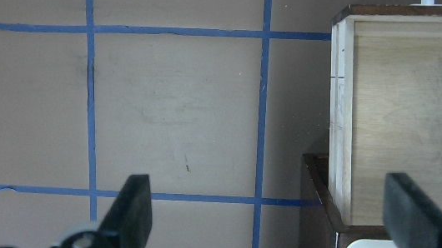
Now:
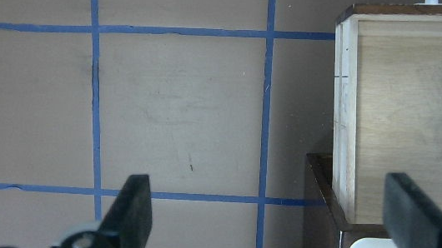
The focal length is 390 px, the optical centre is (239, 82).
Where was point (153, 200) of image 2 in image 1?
[152, 200]
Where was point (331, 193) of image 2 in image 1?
[327, 194]
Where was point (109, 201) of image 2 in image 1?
[107, 202]
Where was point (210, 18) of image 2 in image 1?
[206, 18]
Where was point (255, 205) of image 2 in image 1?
[252, 205]
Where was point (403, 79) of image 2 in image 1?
[399, 80]
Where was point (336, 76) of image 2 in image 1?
[332, 77]
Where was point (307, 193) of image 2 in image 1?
[303, 194]
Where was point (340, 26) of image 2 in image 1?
[336, 26]
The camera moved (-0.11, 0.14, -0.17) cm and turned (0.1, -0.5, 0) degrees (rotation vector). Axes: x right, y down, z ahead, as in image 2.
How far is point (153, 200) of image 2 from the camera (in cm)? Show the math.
In image 1: (152, 200)
Lens distortion: small
Without the rotation = (152, 200) rotated by (-0.1, 0.5, 0) degrees = (156, 201)
Shift in x = 156 − 153 = 3 px, too small to triangulate
Estimated depth ≈ 55.7 cm
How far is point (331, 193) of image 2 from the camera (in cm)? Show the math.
In image 1: (327, 194)
Lens distortion: small
Without the rotation = (327, 194) rotated by (-0.1, 0.5, 0) degrees = (331, 195)
Shift in y = 195 − 193 = 2 px, too small to triangulate
Estimated depth ≈ 40.5 cm
